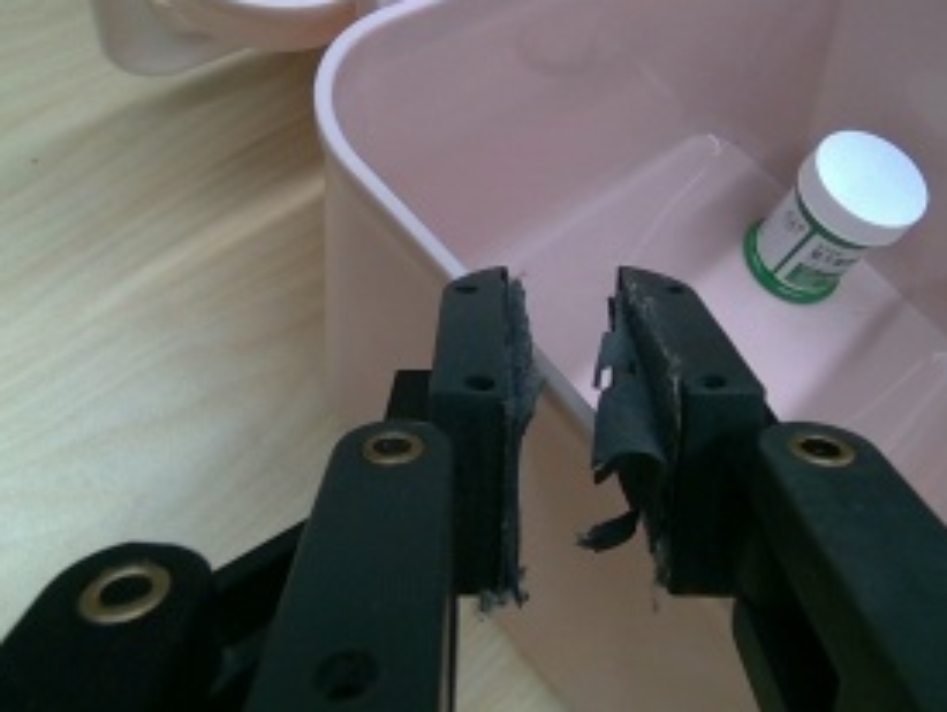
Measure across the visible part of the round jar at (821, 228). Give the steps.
Real size ≈ 6.5 cm
Endpoints: (765, 285), (899, 150)
Apparent size = √((899 − 765)² + (285 − 150)²) = 190 px
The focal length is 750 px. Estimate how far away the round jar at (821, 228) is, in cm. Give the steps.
Depth = focal length × real size / apparent size = 750 × 6.5 / 190 = 25.7 cm
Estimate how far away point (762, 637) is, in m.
0.071
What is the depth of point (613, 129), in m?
0.257
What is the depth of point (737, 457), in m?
0.076
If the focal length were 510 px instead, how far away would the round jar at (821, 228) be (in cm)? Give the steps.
Depth = focal length × real size / apparent size = 510 × 6.5 / 190 = 17.4 cm
